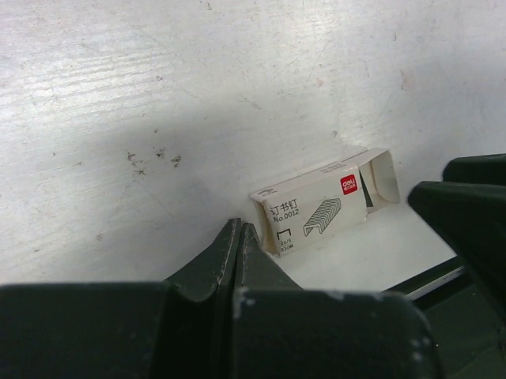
the box at 303,209 depth (from camera) = 143 millimetres
the box at 303,209 width, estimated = 31 millimetres
